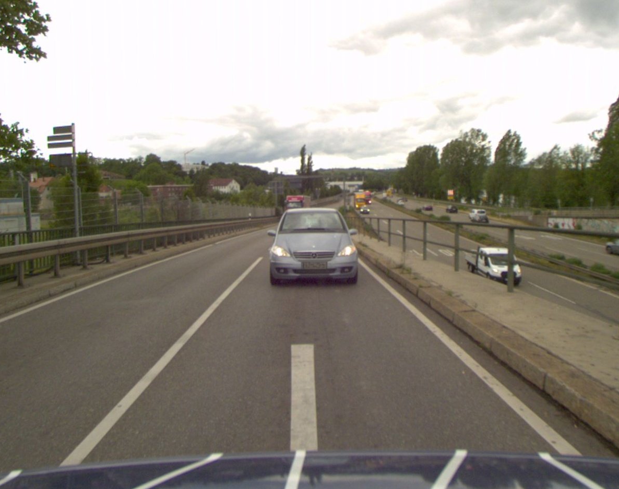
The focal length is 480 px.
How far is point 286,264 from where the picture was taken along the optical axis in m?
9.14

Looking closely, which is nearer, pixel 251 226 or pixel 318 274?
pixel 318 274

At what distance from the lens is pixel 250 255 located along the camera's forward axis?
17.2 metres

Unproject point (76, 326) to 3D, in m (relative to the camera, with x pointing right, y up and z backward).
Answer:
(-3.46, -1.20, -7.04)

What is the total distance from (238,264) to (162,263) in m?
2.52

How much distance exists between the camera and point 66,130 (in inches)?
464

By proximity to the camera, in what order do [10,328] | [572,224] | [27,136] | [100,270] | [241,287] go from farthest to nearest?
[572,224]
[27,136]
[100,270]
[241,287]
[10,328]

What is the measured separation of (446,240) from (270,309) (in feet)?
169

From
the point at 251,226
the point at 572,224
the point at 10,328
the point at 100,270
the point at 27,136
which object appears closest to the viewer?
the point at 10,328

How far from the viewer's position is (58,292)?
913 cm

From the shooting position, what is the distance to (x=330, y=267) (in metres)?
9.56

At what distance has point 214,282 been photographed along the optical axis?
437 inches

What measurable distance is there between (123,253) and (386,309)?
10.6 metres

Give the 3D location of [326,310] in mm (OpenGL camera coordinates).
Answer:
(257, -1074, -7939)

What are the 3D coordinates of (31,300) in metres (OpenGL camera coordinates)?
(-4.93, -0.97, -8.35)

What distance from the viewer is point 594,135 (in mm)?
68959

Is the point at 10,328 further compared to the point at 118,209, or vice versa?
the point at 118,209

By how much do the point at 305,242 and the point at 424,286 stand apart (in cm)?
253

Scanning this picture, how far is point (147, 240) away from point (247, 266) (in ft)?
13.0

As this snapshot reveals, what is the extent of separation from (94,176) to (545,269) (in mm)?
34005

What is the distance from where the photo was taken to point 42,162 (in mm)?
12038

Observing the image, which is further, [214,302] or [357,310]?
[214,302]

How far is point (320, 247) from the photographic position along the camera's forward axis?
9.69 m
